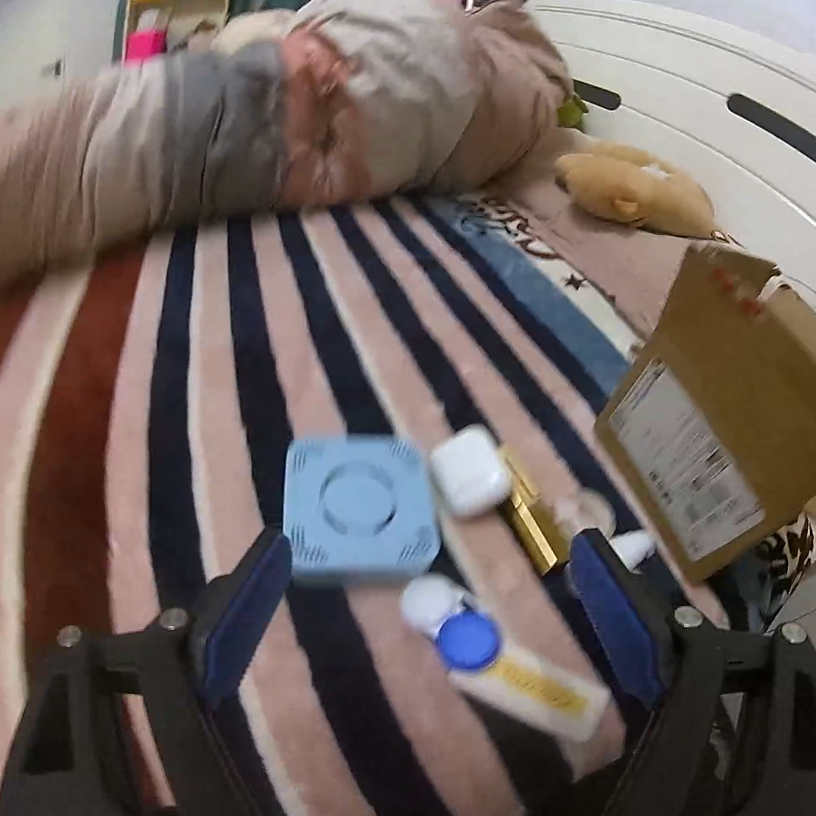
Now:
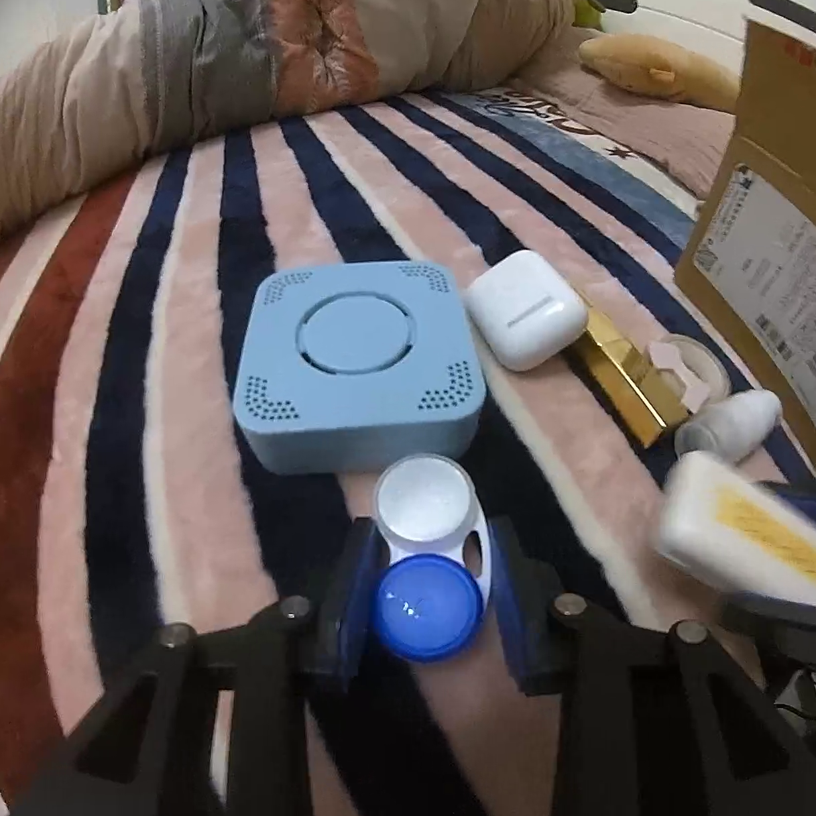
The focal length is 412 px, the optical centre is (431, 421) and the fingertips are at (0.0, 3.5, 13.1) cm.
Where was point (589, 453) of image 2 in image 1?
[504, 578]
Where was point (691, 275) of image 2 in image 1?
[606, 431]
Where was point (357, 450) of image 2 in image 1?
[359, 577]
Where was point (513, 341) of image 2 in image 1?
[460, 501]
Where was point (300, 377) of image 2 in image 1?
[325, 530]
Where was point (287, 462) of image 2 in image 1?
[313, 580]
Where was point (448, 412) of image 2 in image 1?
[416, 560]
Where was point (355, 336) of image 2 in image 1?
[358, 503]
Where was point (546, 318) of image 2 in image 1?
[483, 487]
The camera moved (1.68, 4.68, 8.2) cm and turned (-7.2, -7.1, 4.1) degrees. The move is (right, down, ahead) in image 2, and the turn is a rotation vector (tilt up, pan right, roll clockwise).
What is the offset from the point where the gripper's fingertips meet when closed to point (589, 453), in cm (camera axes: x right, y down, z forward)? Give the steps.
In image 1: (504, 578)
Lens distortion: too large to triangulate
Depth by eye: about 14.5 cm
Right of the camera: about 5.9 cm
Down from the camera: about 1.2 cm
Offset = (right, down, depth) - fingertips = (5.9, 1.2, 14.5) - (0.0, 3.5, 13.1) = (5.9, -2.3, 1.4) cm
Is that point where the fingertips would close? no
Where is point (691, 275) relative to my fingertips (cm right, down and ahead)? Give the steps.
In image 1: (606, 431)
Lens distortion: too large to triangulate
Depth by eye: about 20.2 cm
Right of the camera: about 15.8 cm
Down from the camera: about -8.9 cm
Offset = (right, down, depth) - fingertips = (15.8, -8.9, 20.2) - (0.0, 3.5, 13.1) = (15.8, -12.4, 7.1) cm
Is that point where the fingertips would close? no
